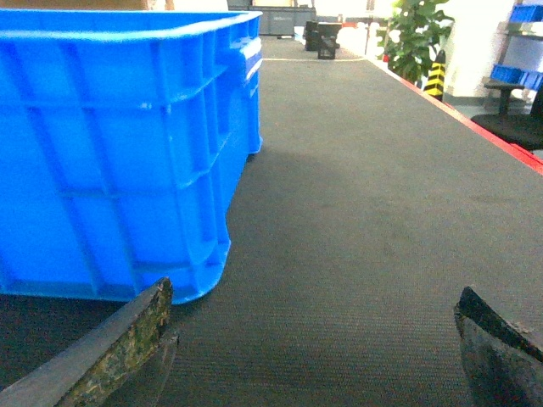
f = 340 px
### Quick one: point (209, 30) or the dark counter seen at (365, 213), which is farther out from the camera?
Between point (209, 30) and the dark counter seen at (365, 213), the one that lies farther from the camera is the dark counter seen at (365, 213).

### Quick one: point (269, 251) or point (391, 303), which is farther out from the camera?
Between point (269, 251) and point (391, 303), the one that lies farther from the camera is point (269, 251).

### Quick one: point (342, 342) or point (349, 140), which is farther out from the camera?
Between point (342, 342) and point (349, 140), the one that lies farther from the camera is point (349, 140).

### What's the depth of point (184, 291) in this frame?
From the lens, point (184, 291) is about 23.9 cm away.

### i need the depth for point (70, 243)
The camera sees point (70, 243) at a depth of 21.4 cm.

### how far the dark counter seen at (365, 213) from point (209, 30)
Taking depth into account, the dark counter seen at (365, 213) and point (209, 30) are 23.2 cm apart.

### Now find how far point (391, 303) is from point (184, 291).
The estimated distance from point (391, 303) to point (184, 291) is 14.8 cm.

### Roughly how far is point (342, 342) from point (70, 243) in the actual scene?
The distance separating point (342, 342) and point (70, 243) is roughly 18.4 cm.

